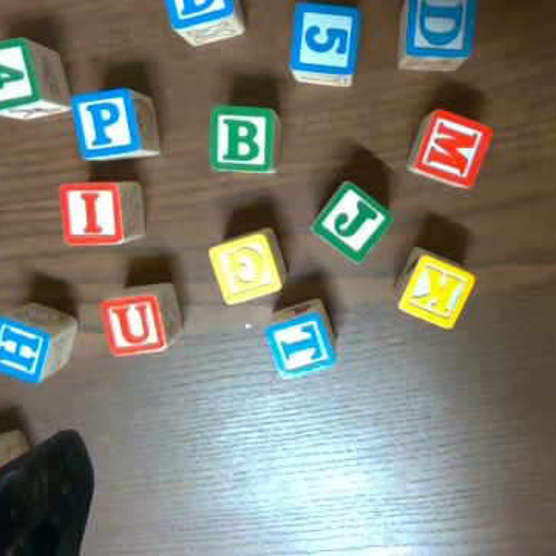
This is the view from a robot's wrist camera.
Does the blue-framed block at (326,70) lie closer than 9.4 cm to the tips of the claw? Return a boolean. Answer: False
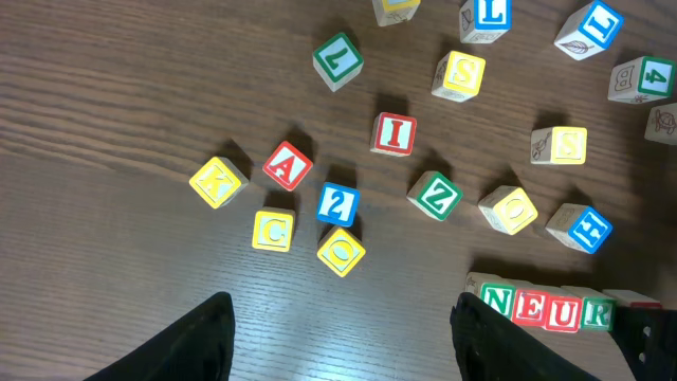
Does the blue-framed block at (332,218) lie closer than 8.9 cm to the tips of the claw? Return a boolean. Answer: False
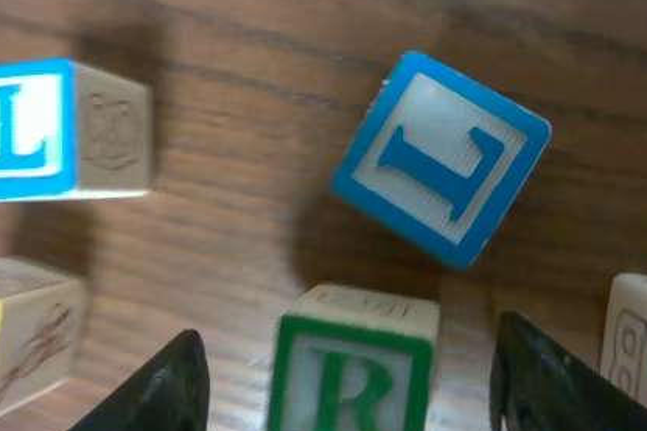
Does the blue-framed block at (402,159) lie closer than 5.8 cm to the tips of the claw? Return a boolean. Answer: True
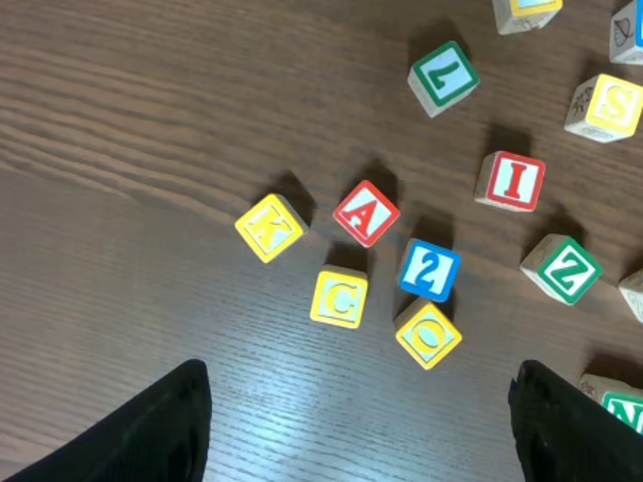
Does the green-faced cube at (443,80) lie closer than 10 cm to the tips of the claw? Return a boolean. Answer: False
